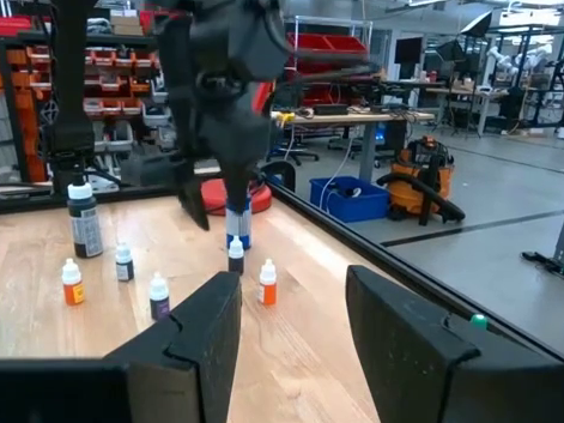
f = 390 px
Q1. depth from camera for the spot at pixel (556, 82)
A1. Approx. 16.5 ft

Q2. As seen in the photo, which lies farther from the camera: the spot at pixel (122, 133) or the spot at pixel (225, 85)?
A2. The spot at pixel (122, 133)

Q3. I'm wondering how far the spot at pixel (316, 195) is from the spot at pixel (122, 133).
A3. Approx. 4.8 ft

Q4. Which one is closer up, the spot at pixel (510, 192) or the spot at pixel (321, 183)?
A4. The spot at pixel (321, 183)

